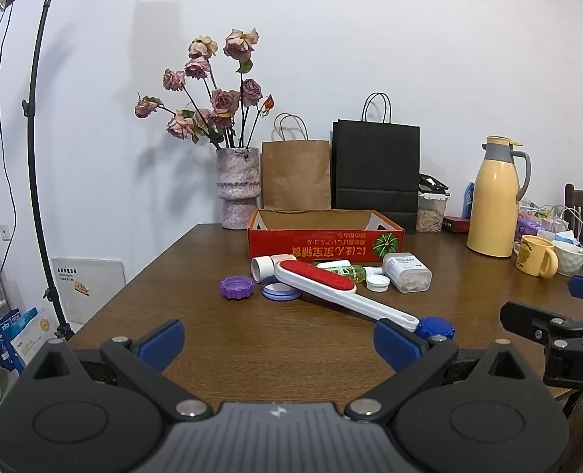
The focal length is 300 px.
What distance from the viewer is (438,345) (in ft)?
0.294

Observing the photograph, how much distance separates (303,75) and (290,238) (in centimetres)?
58.4

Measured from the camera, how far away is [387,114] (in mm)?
888

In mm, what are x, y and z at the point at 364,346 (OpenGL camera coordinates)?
(91, -134, -341)

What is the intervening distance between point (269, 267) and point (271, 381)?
24.6 centimetres

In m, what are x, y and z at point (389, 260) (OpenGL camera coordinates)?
(0.179, -0.043, -0.521)

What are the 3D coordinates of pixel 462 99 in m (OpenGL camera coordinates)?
(0.616, 0.496, -0.860)

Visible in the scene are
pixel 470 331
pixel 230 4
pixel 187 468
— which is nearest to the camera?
pixel 187 468

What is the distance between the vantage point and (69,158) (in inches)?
36.21

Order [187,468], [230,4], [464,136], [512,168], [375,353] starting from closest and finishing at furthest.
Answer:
[187,468]
[375,353]
[512,168]
[230,4]
[464,136]

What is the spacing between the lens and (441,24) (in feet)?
2.562

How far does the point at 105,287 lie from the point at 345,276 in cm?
103.4

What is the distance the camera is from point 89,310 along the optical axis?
1.083 metres

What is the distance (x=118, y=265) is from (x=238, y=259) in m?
0.689

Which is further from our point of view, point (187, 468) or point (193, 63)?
point (193, 63)

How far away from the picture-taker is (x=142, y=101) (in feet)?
2.330

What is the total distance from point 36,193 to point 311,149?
2.768 feet

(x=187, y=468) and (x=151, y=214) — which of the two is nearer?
(x=187, y=468)

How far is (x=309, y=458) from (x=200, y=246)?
0.717m

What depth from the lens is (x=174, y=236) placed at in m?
1.006

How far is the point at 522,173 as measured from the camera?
92.3 centimetres

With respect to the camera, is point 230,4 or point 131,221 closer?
point 230,4

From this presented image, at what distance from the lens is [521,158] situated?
907mm
